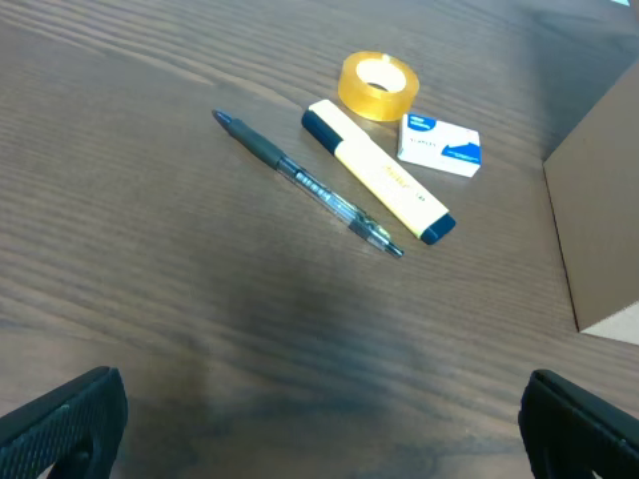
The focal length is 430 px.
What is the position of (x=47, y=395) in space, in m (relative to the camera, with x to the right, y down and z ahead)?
(-0.049, 0.028, 0.077)

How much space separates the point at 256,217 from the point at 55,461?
17.2cm

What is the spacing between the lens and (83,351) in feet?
0.60

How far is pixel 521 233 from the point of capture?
27.3cm

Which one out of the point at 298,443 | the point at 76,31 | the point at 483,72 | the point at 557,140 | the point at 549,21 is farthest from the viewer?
the point at 549,21

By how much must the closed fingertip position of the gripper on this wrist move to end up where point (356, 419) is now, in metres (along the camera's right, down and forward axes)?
(0.017, 0.046, 0.096)

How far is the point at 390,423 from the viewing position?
7.60 inches

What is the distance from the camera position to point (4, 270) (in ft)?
0.64

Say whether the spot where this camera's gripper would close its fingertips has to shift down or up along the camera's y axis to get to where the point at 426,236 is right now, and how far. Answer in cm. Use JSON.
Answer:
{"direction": "up", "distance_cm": 3.6}

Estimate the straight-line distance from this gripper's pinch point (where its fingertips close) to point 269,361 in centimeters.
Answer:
10.7

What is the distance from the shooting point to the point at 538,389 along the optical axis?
0.293 feet

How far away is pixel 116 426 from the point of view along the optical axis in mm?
98

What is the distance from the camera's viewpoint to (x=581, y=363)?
0.23 meters

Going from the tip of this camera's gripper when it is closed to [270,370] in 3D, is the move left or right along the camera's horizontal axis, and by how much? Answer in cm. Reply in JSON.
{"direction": "left", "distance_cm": 2.1}

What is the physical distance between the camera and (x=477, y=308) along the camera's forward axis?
23.5cm

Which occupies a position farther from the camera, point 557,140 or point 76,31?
point 557,140

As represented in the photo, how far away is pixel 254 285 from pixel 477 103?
23.9cm

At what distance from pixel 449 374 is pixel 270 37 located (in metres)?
0.27

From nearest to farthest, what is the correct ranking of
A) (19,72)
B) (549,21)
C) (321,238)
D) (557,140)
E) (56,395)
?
(56,395) < (321,238) < (19,72) < (557,140) < (549,21)

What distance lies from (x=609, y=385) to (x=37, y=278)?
0.29 metres

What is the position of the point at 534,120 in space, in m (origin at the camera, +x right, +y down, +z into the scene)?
(0.172, -0.095, 0.344)

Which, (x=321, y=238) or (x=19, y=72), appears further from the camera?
(x=19, y=72)

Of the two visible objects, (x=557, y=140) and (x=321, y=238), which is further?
(x=557, y=140)

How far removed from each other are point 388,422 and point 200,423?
0.08 m

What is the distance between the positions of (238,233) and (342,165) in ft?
0.27

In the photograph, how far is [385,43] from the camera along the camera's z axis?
1.179 feet

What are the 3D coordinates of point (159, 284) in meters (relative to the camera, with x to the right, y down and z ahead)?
(-0.077, 0.021, 0.206)
